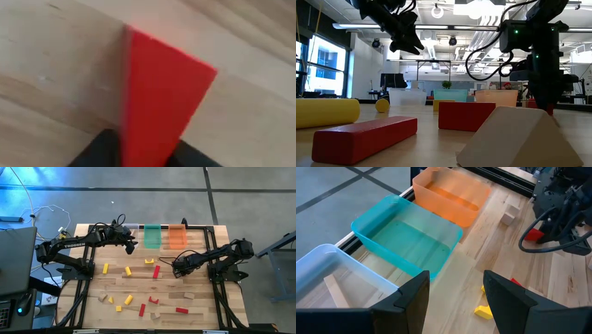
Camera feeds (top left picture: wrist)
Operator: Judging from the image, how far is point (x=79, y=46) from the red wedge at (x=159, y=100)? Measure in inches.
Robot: Roughly 1.4 in.
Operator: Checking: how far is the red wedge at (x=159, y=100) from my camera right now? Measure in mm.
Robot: That's 90 mm.
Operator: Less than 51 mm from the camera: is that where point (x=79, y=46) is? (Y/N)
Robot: N
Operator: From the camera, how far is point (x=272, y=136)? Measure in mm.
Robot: I'd estimate 120 mm.
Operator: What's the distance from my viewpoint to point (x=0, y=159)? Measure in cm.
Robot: Approximately 10.5 cm.
